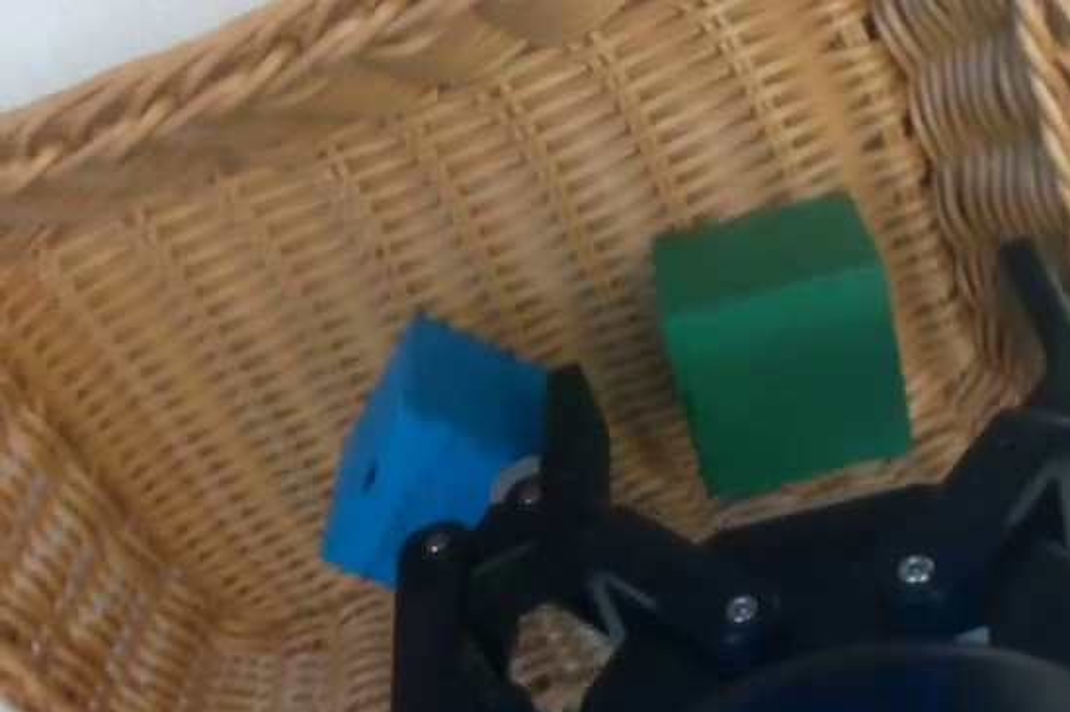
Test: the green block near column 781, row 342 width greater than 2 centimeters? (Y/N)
Y

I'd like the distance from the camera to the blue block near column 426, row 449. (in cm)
About 27.3 centimeters from the camera.

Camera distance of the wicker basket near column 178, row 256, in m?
Estimated at 0.304 meters.

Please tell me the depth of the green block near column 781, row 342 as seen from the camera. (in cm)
About 26.0 centimeters from the camera.

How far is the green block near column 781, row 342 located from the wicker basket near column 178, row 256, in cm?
Roughly 15.6 centimeters.

